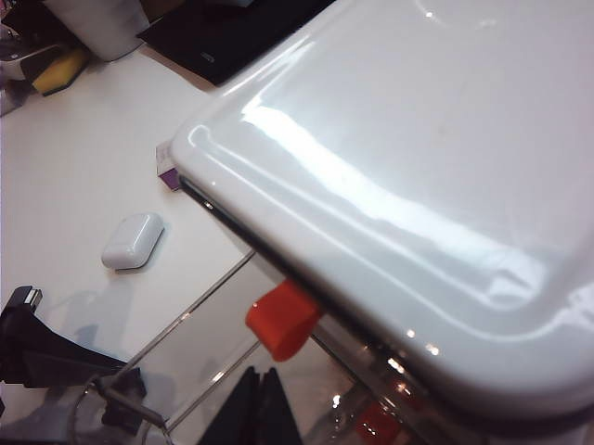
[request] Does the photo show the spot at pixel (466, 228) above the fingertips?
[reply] Yes.
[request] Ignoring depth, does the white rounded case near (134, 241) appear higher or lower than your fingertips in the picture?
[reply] Higher.
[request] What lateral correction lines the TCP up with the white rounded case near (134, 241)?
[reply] 139 mm left.
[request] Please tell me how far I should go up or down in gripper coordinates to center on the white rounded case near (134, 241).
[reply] 121 mm down.
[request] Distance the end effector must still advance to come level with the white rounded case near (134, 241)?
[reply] 232 mm.
